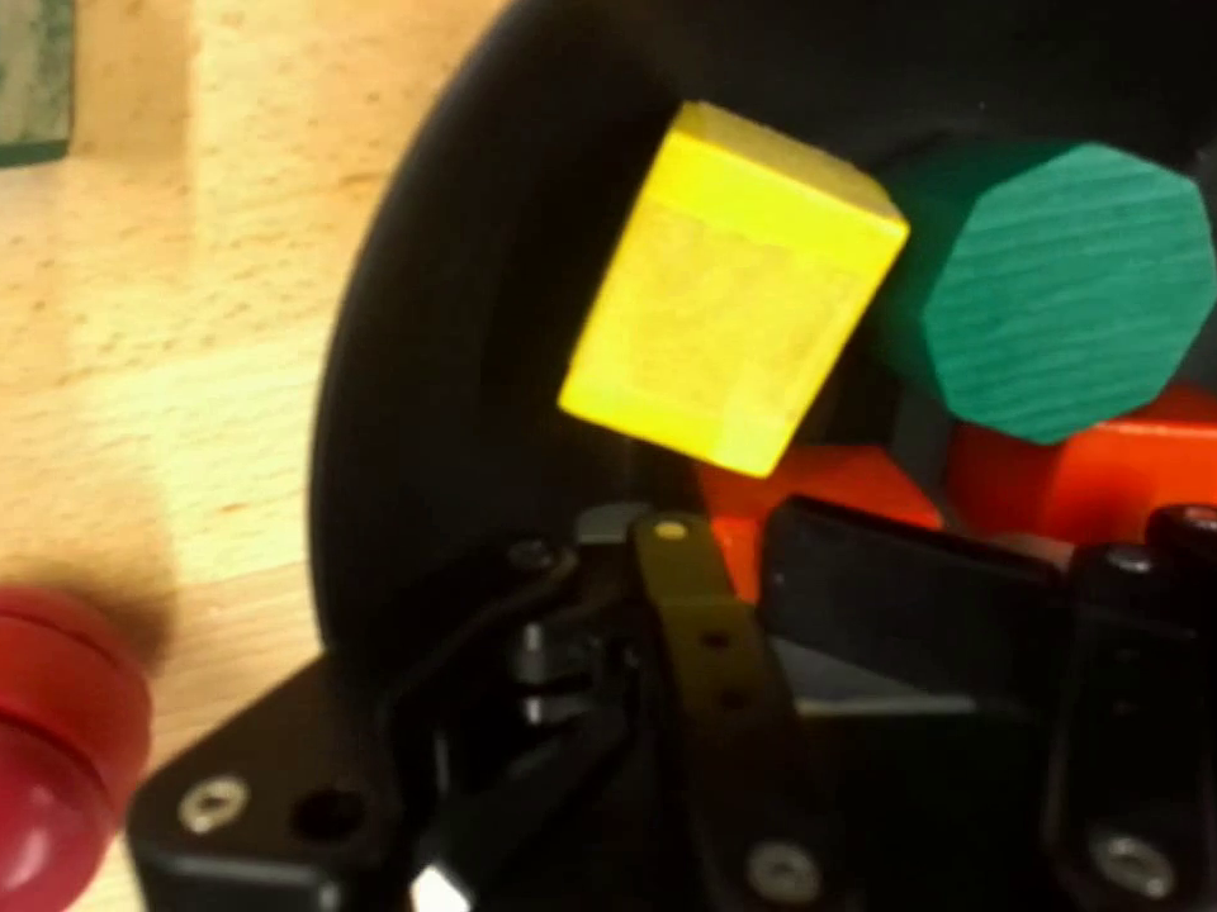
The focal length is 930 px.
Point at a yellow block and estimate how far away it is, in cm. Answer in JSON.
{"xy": [733, 304], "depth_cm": 12.5}
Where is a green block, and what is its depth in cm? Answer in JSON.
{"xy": [1081, 284], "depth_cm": 12.9}
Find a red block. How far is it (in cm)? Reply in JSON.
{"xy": [829, 483], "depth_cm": 15.2}
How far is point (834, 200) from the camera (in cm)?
11.9
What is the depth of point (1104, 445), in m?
0.14
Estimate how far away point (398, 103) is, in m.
0.14
